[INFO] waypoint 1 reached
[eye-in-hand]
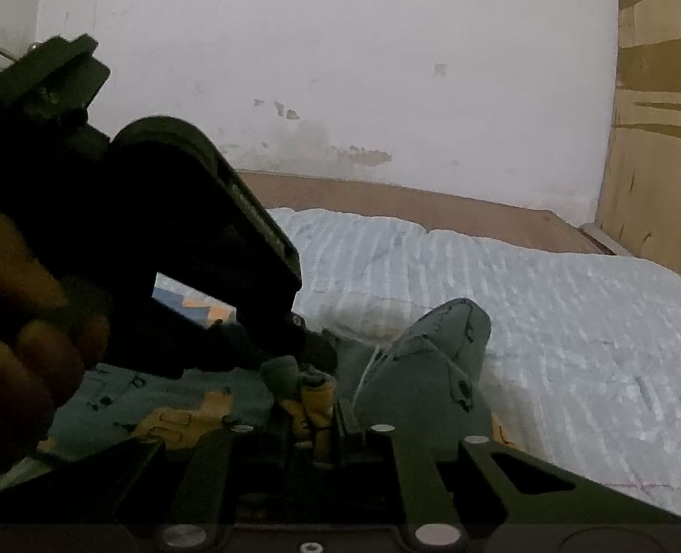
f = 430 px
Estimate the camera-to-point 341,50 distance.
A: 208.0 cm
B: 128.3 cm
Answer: B
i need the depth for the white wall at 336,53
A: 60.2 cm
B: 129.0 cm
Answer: B
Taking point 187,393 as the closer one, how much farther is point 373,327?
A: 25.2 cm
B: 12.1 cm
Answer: B
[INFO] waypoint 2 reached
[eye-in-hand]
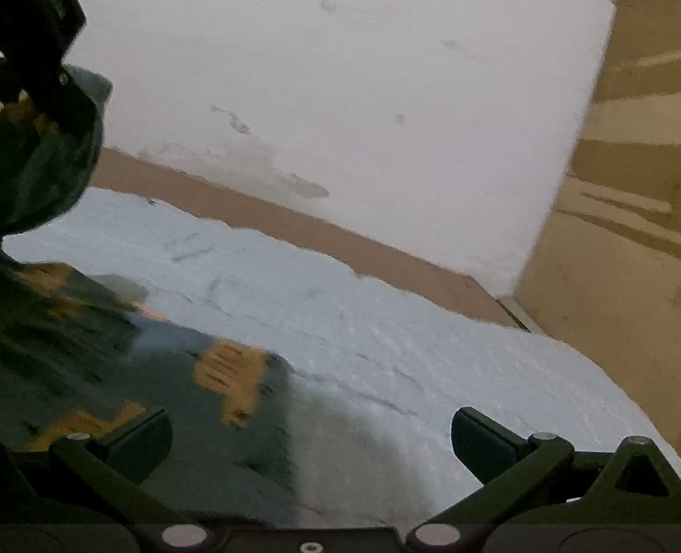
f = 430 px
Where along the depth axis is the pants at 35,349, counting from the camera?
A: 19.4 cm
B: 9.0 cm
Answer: A
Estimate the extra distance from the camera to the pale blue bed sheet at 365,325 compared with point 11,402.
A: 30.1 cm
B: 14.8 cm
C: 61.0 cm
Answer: A
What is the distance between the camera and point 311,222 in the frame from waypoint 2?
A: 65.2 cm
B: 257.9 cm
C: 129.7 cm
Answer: C
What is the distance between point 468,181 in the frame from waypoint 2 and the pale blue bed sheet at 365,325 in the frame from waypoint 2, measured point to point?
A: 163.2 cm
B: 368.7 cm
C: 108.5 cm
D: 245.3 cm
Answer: C
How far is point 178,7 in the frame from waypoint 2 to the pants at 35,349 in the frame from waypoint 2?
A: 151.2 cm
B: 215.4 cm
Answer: A
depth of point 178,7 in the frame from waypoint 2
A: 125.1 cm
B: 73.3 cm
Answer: A
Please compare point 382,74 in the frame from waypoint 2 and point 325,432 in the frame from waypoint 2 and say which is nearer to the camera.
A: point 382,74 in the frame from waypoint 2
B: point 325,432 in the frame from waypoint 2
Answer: B
